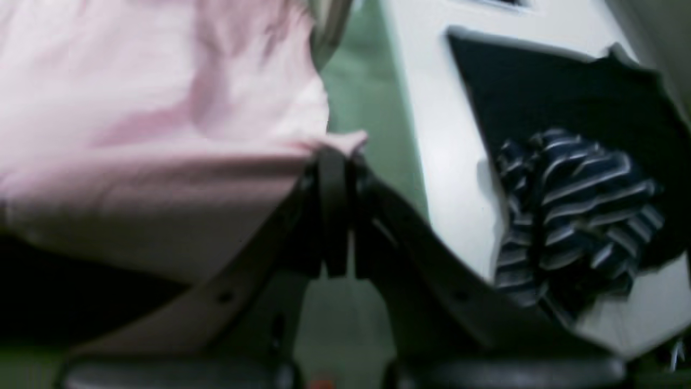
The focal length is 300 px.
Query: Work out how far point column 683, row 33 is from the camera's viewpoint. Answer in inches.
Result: 32.0 in from the camera.
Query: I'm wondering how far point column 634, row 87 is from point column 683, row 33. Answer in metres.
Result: 0.394 m or so.
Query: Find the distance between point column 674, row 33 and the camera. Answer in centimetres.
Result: Depth: 82.8 cm.
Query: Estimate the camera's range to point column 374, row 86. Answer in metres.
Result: I'd estimate 0.398 m.
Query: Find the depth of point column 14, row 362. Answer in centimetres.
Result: Somewhere near 21.5 cm.
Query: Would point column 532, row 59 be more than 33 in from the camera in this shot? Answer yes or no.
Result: No.
